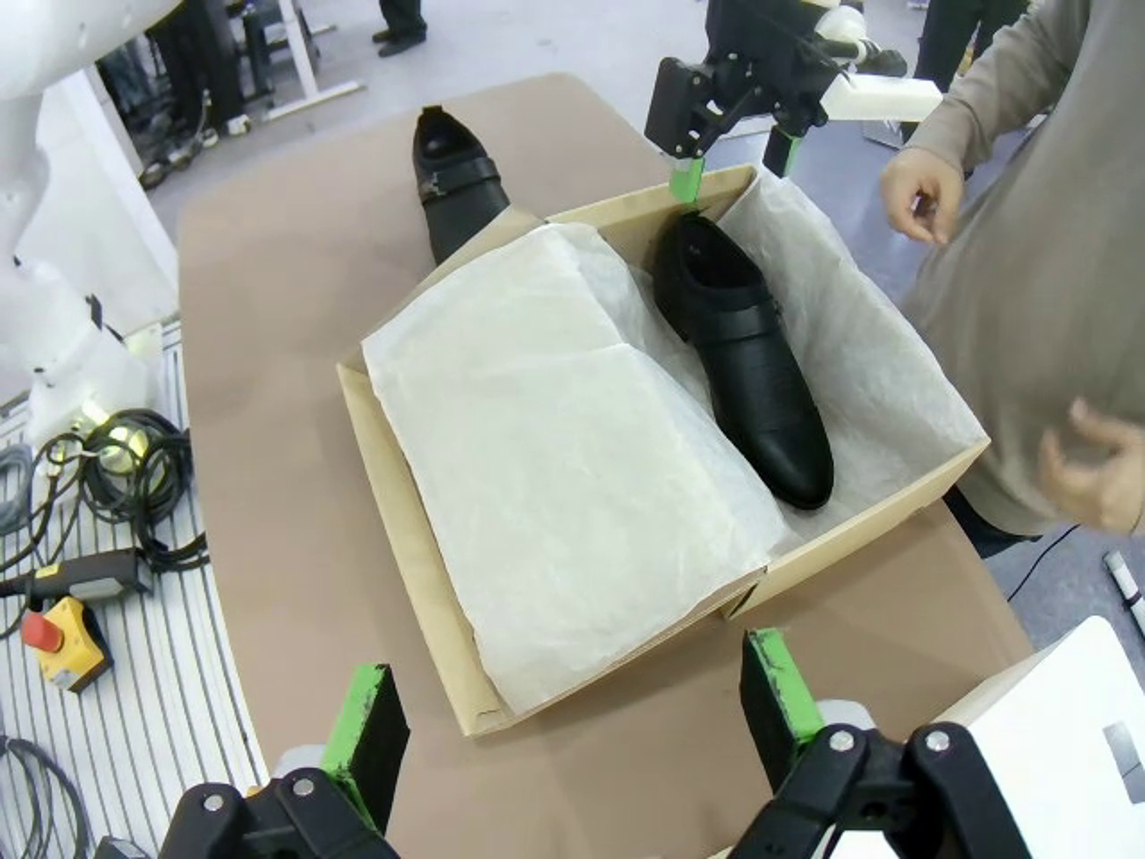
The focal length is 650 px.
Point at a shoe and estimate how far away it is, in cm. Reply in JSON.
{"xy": [777, 448], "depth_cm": 44.5}
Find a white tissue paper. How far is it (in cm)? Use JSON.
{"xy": [591, 500], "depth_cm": 36.8}
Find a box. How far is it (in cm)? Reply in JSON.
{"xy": [630, 222], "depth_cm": 47.5}
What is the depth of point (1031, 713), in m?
0.289
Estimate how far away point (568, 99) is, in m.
0.756
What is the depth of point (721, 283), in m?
0.487
